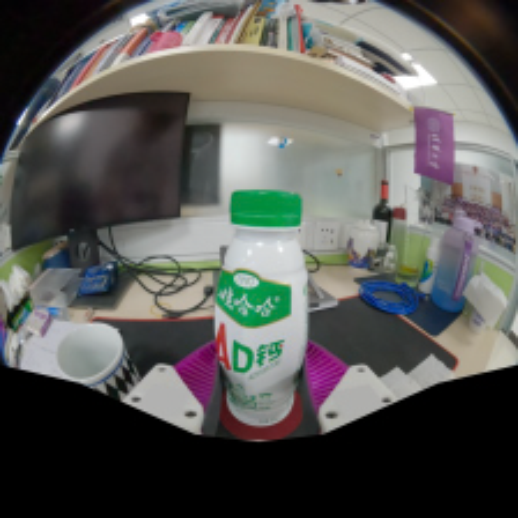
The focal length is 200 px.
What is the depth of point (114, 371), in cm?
9.5
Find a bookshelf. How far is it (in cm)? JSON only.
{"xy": [343, 98], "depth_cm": 34.6}
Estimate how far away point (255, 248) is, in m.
0.099
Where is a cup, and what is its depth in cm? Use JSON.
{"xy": [102, 350], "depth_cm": 13.5}
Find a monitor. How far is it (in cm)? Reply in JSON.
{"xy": [109, 160], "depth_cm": 30.2}
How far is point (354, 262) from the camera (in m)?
0.536
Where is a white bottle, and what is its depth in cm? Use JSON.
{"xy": [262, 294], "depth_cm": 9.8}
